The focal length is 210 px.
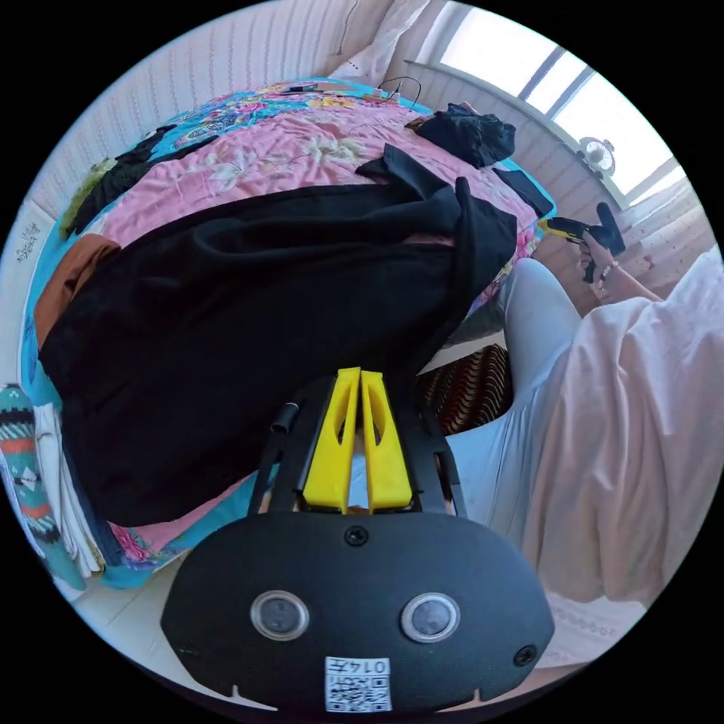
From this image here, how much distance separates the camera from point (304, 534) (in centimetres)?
4.6

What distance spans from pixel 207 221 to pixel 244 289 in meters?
0.18

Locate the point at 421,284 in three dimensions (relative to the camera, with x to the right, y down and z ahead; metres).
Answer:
(0.090, -0.133, 0.312)

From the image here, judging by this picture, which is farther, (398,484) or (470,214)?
(470,214)

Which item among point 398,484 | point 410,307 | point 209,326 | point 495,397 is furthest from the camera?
point 495,397

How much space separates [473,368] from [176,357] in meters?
0.53

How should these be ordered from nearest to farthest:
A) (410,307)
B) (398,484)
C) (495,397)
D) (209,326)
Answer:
(398,484) → (209,326) → (410,307) → (495,397)

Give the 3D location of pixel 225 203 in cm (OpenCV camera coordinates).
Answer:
(-24.3, -29.2, 25.7)

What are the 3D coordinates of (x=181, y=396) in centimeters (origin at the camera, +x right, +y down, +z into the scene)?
(-22.4, 3.3, 20.3)

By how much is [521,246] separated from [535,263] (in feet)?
0.27

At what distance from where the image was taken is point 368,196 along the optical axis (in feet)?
1.10

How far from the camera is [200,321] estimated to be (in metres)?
0.23

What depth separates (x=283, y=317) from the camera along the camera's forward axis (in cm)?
24.7

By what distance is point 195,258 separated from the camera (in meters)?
0.21

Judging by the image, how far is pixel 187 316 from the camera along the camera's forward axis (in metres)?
0.22

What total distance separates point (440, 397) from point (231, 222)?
1.704 ft

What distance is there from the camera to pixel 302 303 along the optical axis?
25.4cm

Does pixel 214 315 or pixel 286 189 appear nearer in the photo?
pixel 214 315

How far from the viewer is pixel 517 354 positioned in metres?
0.38

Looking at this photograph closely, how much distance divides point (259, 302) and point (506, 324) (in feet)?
1.71

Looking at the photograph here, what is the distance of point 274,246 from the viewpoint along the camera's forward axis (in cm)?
26.5

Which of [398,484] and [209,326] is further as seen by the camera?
[209,326]

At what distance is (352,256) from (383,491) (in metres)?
0.29
